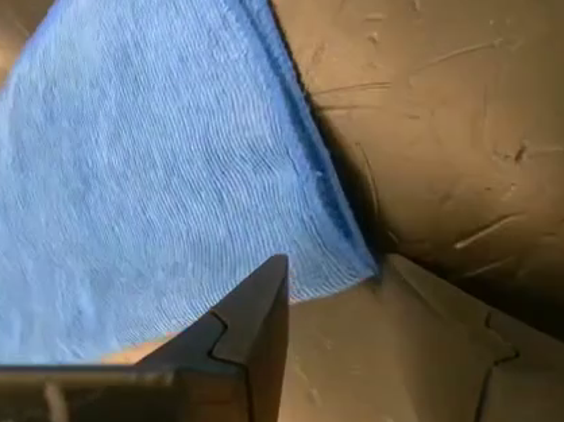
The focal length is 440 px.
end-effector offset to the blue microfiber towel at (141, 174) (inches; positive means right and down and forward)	-2.4, -0.6, 1.6
